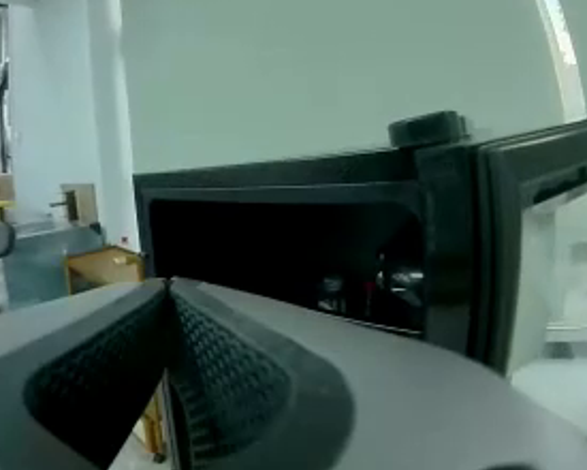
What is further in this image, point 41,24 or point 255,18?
point 41,24

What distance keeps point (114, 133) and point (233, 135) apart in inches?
30.45

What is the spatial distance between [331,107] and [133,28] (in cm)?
123.4

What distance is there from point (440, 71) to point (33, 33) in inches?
116.81

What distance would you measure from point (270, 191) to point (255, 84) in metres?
0.966

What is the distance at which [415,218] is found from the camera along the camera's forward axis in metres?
0.246

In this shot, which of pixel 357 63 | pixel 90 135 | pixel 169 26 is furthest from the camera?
pixel 90 135

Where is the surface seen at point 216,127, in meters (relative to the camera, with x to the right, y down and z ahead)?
(-0.298, -0.428, 1.235)

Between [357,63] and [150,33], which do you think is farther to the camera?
[150,33]

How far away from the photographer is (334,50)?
91.9 centimetres

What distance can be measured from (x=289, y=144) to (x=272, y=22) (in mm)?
441

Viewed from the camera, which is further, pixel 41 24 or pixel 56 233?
pixel 41 24

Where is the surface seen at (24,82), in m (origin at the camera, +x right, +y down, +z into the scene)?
(-2.420, -1.259, 1.989)

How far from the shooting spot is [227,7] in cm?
102.7

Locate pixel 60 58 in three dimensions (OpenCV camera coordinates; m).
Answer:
(-1.485, -1.083, 1.481)

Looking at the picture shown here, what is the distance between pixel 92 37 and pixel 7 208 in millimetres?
2554

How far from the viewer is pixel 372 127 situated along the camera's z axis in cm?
95.6

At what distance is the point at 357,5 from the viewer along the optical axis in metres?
0.835

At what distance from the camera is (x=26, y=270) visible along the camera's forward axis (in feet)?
3.865

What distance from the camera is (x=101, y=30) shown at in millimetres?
1292

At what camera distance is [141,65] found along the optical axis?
136.8 cm

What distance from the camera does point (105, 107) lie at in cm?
140.0

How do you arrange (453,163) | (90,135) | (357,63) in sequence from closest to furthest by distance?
(453,163) < (357,63) < (90,135)
